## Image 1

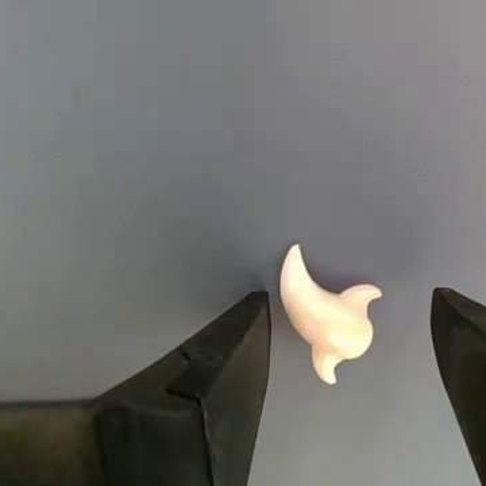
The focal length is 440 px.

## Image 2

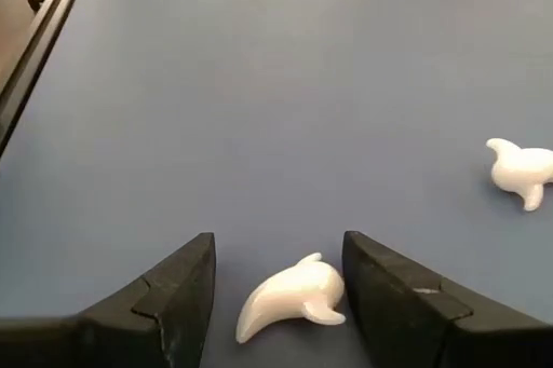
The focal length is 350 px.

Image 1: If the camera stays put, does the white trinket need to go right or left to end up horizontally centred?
Left.

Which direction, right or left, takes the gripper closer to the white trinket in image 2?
Right.

